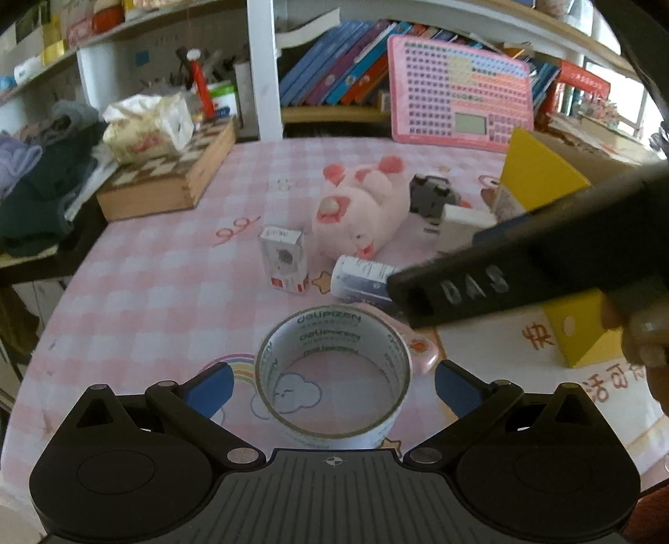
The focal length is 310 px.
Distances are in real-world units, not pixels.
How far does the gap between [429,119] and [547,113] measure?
362 millimetres

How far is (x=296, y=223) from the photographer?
328 mm

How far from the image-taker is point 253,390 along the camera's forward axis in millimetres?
195

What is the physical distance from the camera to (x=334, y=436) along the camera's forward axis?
0.433ft

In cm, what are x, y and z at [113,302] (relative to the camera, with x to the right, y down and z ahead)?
(-21.6, 1.3, 24.7)

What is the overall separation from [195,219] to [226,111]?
1.098 ft

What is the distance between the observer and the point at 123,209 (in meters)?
0.34

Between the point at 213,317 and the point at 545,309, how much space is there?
0.29m

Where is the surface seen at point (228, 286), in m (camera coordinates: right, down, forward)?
(-0.094, -0.002, 0.261)

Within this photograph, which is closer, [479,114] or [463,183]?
[463,183]

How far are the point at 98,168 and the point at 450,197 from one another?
0.51 metres

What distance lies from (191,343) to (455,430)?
0.678ft

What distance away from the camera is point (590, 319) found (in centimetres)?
17.6

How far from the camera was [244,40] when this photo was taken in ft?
1.87

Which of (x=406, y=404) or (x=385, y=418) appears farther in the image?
(x=406, y=404)

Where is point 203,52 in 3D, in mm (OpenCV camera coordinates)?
(-310, -554, 528)

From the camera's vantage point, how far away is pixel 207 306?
0.24 metres

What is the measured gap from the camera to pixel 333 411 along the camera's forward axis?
0.18m

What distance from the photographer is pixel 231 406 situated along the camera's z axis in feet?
0.61

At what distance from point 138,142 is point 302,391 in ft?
1.29

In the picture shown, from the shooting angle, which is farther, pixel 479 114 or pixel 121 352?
pixel 479 114

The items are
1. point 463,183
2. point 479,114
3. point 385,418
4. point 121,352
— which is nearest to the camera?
point 385,418

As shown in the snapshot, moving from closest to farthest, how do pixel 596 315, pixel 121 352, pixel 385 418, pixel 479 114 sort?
pixel 385 418, pixel 596 315, pixel 121 352, pixel 479 114
